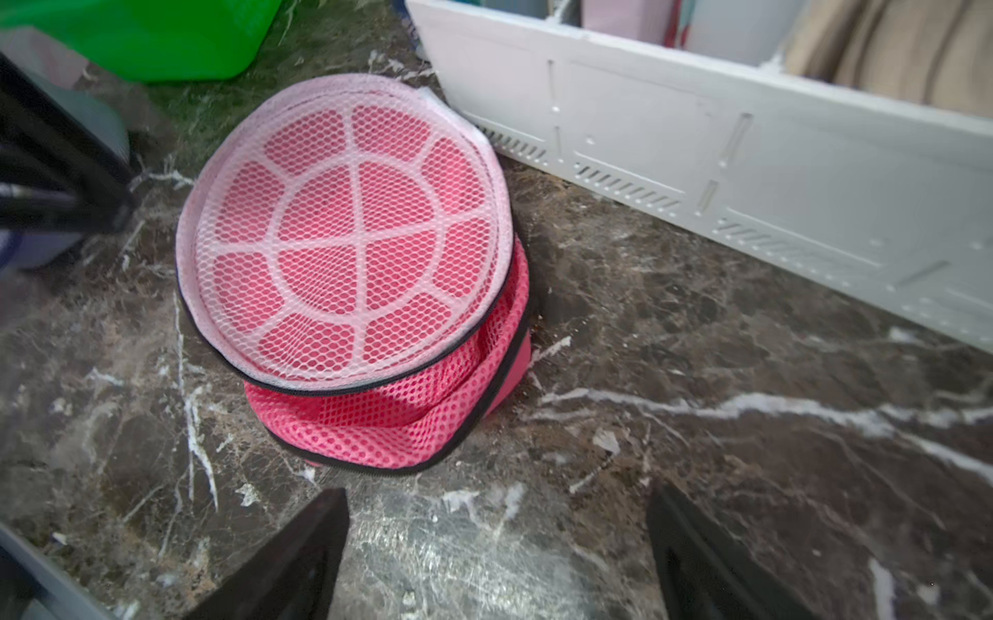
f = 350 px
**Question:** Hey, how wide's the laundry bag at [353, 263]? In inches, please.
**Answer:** Looks like 6.2 in.

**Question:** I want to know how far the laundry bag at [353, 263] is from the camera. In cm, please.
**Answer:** The camera is 19.2 cm from the laundry bag at [353, 263].

